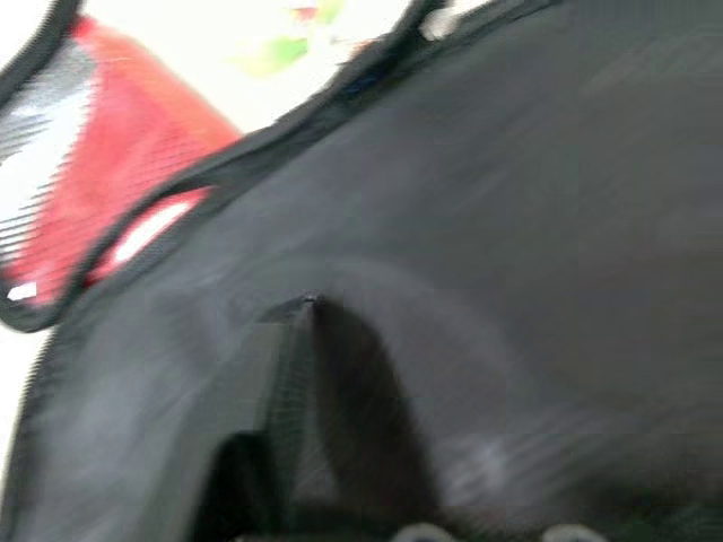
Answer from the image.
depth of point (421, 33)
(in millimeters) Close to 115 millimeters.
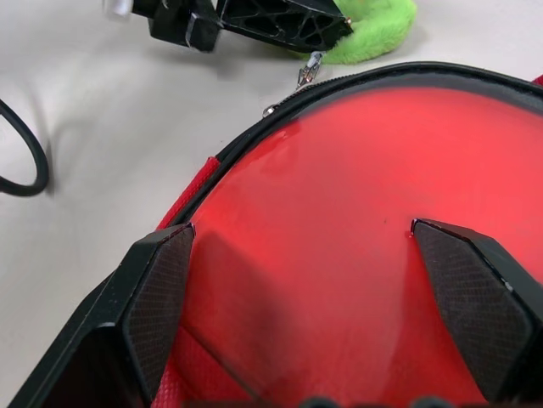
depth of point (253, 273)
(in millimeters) Close to 100 millimeters.
